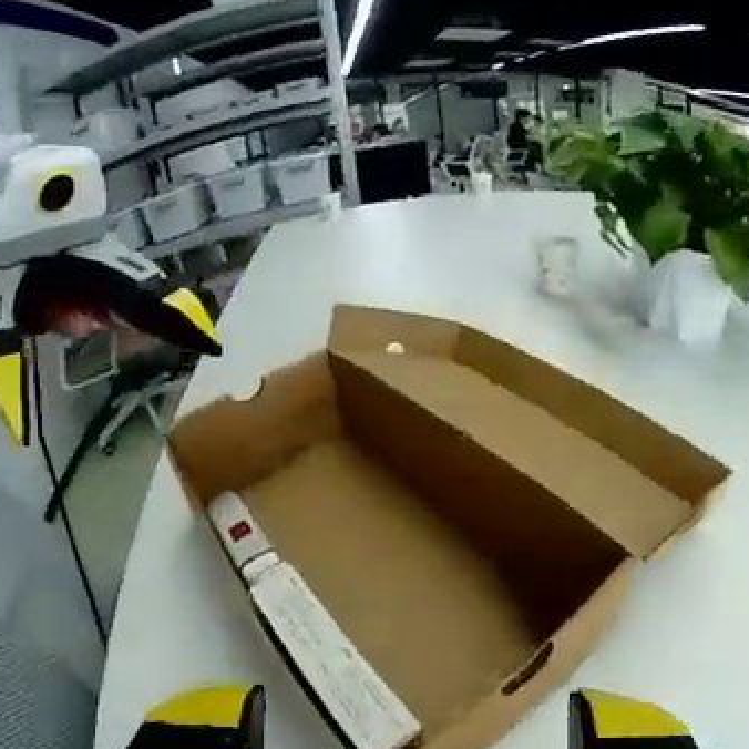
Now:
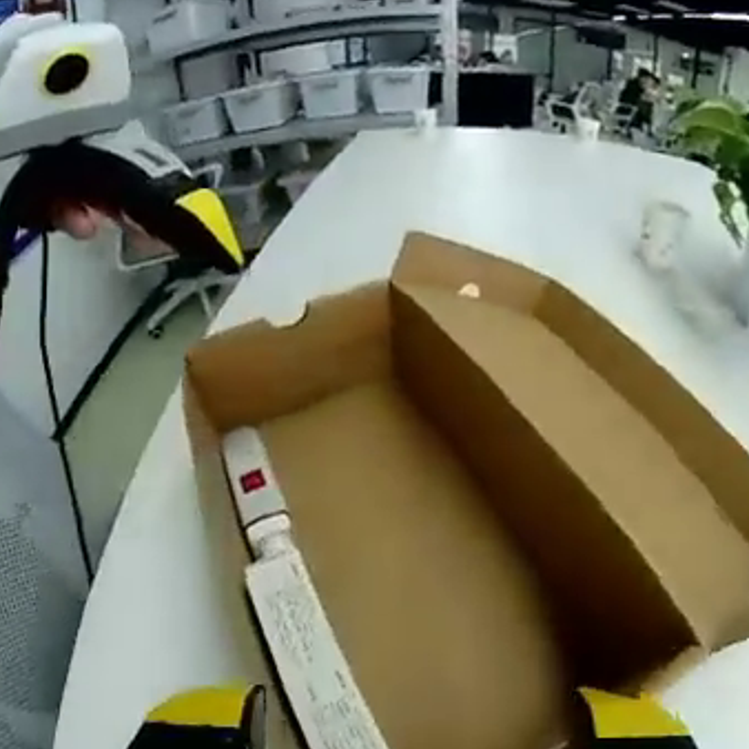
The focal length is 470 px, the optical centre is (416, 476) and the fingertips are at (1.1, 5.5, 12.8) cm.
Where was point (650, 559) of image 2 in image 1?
[583, 512]
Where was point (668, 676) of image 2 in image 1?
[614, 588]
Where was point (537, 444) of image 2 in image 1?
[478, 452]
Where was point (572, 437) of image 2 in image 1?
[506, 442]
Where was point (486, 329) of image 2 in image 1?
[415, 374]
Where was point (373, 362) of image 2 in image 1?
[325, 422]
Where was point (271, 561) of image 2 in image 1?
[270, 582]
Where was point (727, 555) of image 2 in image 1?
[655, 504]
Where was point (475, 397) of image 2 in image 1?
[418, 430]
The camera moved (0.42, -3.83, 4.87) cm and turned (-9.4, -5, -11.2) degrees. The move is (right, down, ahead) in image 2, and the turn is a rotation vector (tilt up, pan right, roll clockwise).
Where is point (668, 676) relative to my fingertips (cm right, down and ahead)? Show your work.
Match in image 1: (614, 588)
Lens distortion: too large to triangulate
Estimated depth ≈ 14.1 cm
Right of the camera ≈ 9.1 cm
Down from the camera ≈ 7.2 cm
Offset = (right, down, depth) - fingertips = (9.1, 7.2, 14.1) - (1.1, 5.5, 12.8) = (8.0, 1.7, 1.3) cm
Between the fingers? no
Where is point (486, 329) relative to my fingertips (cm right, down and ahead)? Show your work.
Match in image 1: (415, 374)
Lens distortion: too large to triangulate
Estimated depth ≈ 30.5 cm
Right of the camera ≈ 4.7 cm
Down from the camera ≈ -10.0 cm
Offset = (right, down, depth) - fingertips = (4.7, -10.0, 30.5) - (1.1, 5.5, 12.8) = (3.6, -15.5, 17.7) cm
Between the fingers? no
